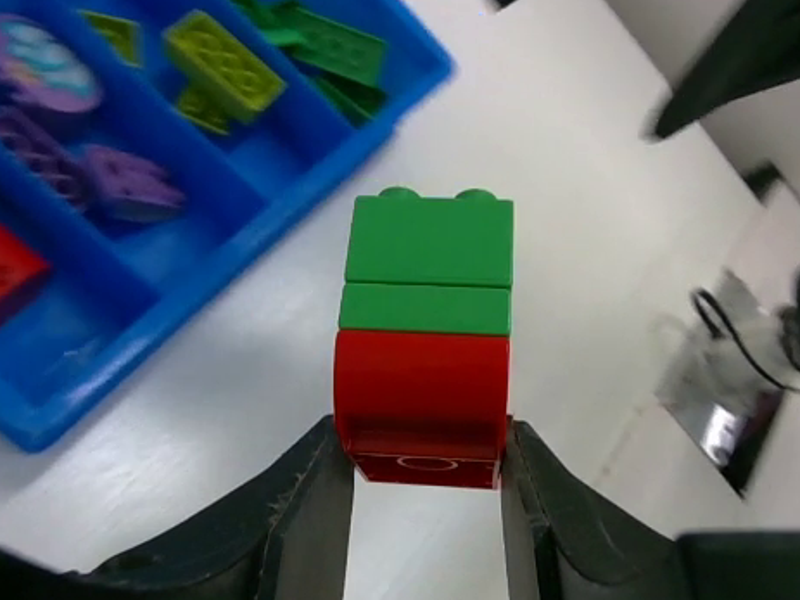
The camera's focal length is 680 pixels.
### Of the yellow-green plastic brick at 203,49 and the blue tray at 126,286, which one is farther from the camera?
Farther: the yellow-green plastic brick

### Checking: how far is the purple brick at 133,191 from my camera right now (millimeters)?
The purple brick at 133,191 sits about 357 mm away.

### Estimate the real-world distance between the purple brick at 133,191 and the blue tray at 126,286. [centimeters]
They're about 5.5 cm apart.

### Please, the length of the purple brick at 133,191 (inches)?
2.1 in or so.

